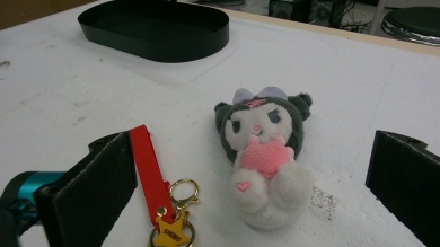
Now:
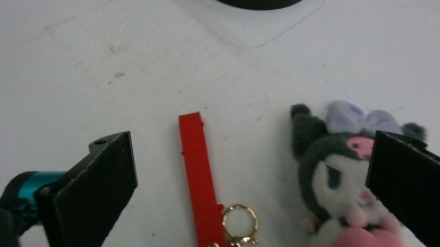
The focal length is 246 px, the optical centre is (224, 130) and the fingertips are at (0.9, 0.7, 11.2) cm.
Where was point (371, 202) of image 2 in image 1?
[262, 130]
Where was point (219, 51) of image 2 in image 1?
[160, 89]
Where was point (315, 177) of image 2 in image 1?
[225, 131]
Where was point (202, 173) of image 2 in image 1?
[149, 162]
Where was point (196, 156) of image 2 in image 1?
[143, 153]
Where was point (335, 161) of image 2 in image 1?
[235, 115]
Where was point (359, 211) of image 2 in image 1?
[254, 137]
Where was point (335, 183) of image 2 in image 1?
[238, 128]
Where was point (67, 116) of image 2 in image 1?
[37, 153]
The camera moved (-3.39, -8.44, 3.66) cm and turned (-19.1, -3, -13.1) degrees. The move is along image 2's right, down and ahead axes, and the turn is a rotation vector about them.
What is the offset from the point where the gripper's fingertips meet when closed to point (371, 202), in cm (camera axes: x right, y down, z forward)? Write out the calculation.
Match in image 1: (262, 130)
Lens distortion: small
Without the rotation = (262, 130) rotated by (19.1, 3, 13.1) degrees = (286, 56)
Shift in y = 56 - 202 = -146 px
Pixels from centre = 56 - 130 = -74 px
Depth = (focal length * move down - pixels from centre * move ahead) / shift = (246 * (-8.44) - (-74) * 3.66) / (-146) = (-2076.24 - (-270.84)) / (-146) = -1805.4 / (-146) = 12.4 cm
Right of the camera = (x - centre x) * depth / focal length = (371 - 224) * 12.4 / 246 = 7.4 cm
Down from the camera = (y - centre y) * depth / focal length = (202 - 130) * 12.4 / 246 = 3.6 cm
From the fingertips = (right, down, depth) - fingertips = (7.4, 3.6, 12.4) - (0.9, 0.7, 11.2) = (6.5, 2.9, 1.2) cm
Between the fingers? no
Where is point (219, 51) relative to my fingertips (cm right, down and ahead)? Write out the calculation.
Match in image 1: (160, 89)
Lens distortion: small
Without the rotation = (160, 89) rotated by (19.1, 3, 13.1) degrees = (188, -17)
Shift in y = -17 - 51 = -68 px
Pixels from centre = -17 - 130 = -147 px
Depth = (focal length * move down - pixels from centre * move ahead) / shift = (246 * (-8.44) - (-147) * 3.66) / (-68) = (-2076.24 - (-538.02)) / (-68) = -1538.22 / (-68) = 22.6 cm
Right of the camera = (x - centre x) * depth / focal length = (219 - 224) * 22.6 / 246 = -0.5 cm
Down from the camera = (y - centre y) * depth / focal length = (51 - 130) * 22.6 / 246 = -7.3 cm
From the fingertips = (right, down, depth) - fingertips = (-0.5, -7.3, 22.6) - (0.9, 0.7, 11.2) = (-1.4, -8.0, 11.4) cm
Between the fingers? no
